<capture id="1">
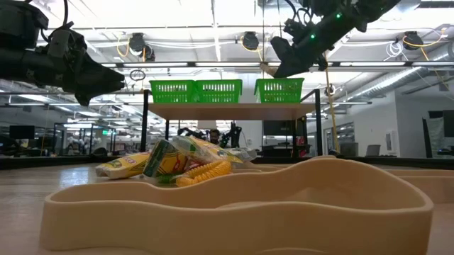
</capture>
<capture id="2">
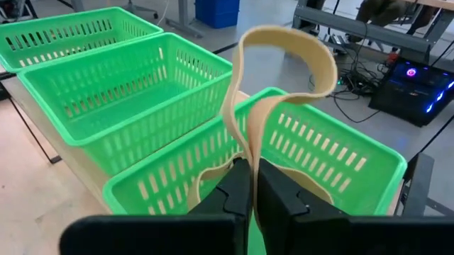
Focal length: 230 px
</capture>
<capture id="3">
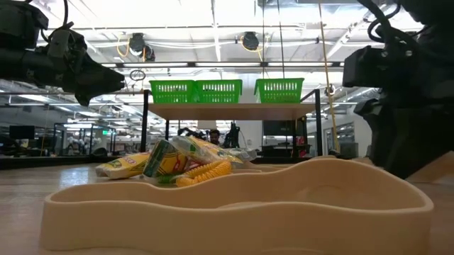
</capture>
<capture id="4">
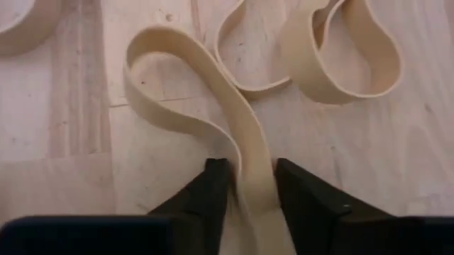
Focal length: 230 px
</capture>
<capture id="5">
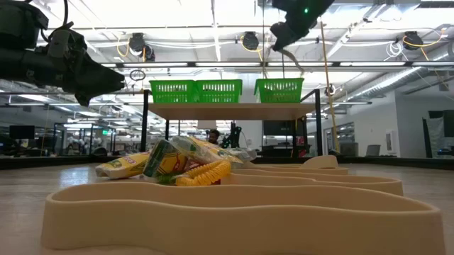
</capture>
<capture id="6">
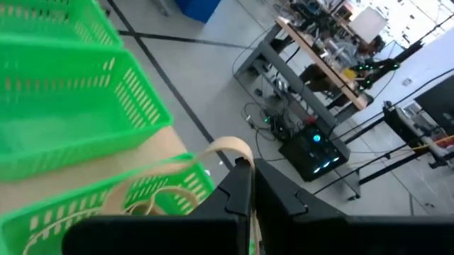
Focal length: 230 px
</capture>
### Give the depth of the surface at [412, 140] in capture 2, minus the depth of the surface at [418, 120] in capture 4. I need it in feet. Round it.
5

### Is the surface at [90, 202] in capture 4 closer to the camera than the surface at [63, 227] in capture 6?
Yes.

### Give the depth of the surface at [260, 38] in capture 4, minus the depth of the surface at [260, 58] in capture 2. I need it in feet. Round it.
-8

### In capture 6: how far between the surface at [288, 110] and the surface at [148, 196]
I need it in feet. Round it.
8

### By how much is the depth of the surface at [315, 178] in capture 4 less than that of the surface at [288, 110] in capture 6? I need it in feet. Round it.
8

